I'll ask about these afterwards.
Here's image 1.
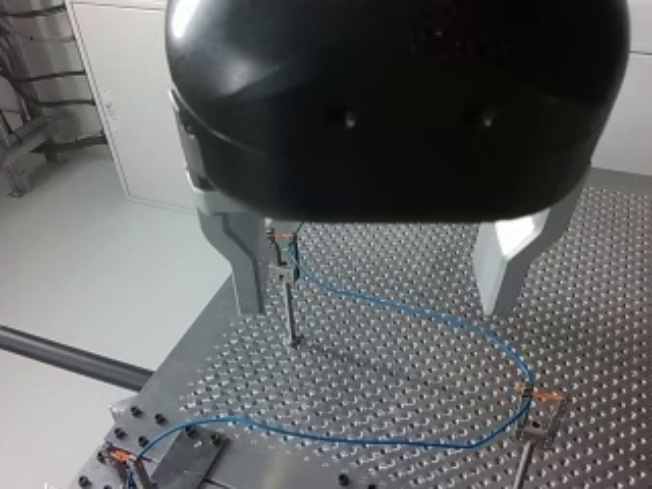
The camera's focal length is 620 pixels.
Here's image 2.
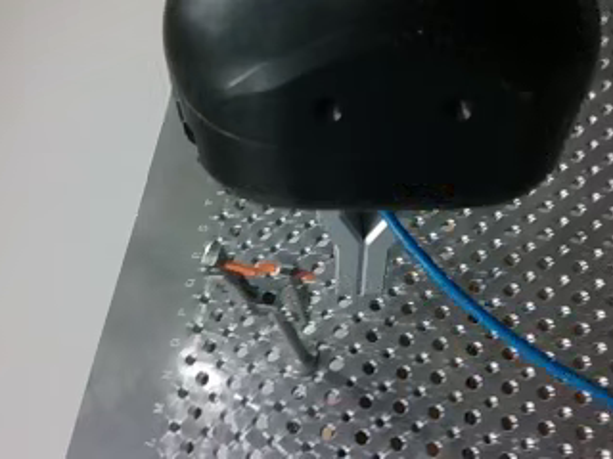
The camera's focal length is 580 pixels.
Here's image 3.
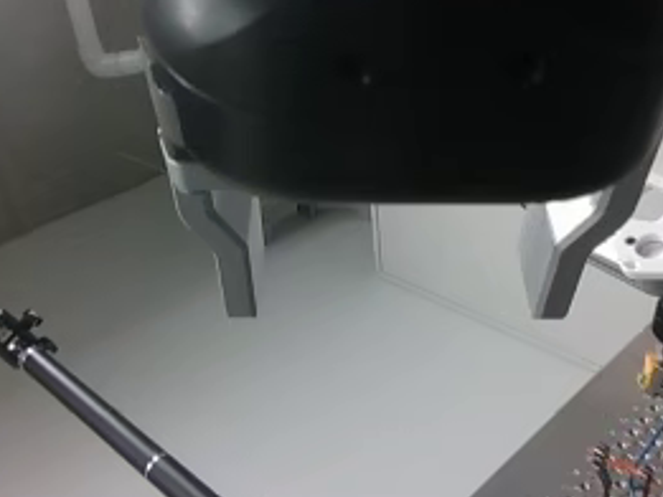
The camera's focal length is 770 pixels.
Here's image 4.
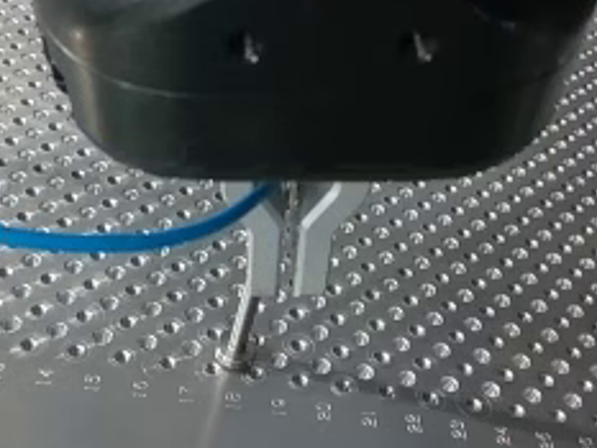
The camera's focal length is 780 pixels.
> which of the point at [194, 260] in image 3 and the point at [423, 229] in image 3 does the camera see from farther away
the point at [194, 260] in image 3
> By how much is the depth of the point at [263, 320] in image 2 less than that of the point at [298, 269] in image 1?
31.3 cm
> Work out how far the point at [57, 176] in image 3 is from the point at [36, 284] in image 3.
50.1 cm
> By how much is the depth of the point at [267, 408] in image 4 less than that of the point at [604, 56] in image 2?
8.7 cm
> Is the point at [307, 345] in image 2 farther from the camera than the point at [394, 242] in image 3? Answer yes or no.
no
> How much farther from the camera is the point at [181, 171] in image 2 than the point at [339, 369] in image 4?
5.9 cm
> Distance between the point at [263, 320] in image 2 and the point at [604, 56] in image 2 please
30.6 cm
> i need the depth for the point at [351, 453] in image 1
62.8 cm
